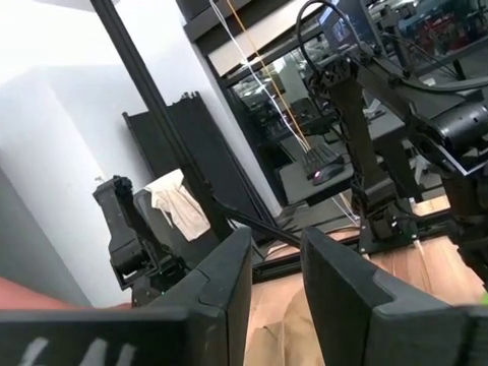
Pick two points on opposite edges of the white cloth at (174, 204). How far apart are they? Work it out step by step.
True span ≈ 43.8 cm
Opposite edges: (160, 177), (194, 239)
Apparent span = √((194 - 160)² + (239 - 177)²) = 71 px
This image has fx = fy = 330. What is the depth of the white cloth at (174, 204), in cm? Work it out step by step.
Depth = focal length · true span / apparent span = 330 · 43.8 / 71 = 203.6 cm
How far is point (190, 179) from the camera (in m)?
0.81
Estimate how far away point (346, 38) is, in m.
1.32
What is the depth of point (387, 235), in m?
0.70
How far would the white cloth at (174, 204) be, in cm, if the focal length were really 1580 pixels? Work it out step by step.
Depth = focal length · true span / apparent span = 1580 · 43.8 / 71 = 974.7 cm
